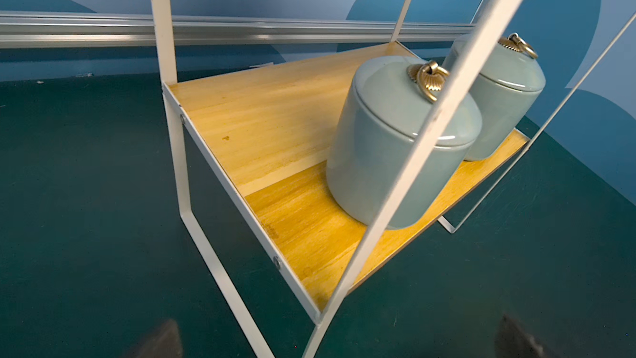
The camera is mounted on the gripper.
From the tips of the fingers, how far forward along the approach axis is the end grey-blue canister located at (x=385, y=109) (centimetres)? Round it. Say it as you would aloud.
Eight centimetres.
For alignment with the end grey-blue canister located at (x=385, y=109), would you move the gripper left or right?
Right.
